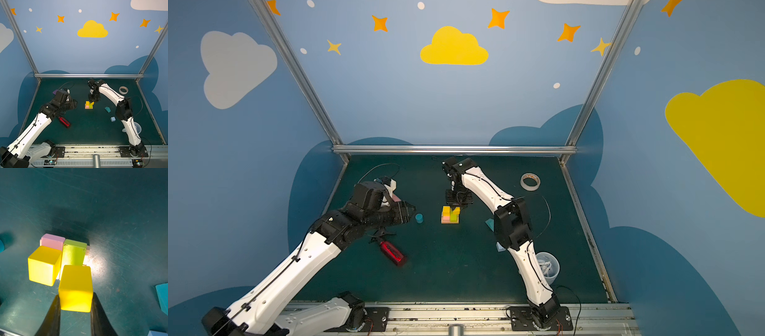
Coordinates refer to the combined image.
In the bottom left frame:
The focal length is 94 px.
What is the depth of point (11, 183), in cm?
13.0
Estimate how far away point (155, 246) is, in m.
0.13
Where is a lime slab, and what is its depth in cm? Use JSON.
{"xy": [72, 253], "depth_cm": 12.1}
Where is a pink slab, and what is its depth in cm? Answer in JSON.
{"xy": [53, 241], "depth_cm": 12.1}
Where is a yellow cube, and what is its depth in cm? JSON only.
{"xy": [43, 265], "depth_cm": 10.0}
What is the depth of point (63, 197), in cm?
12.6
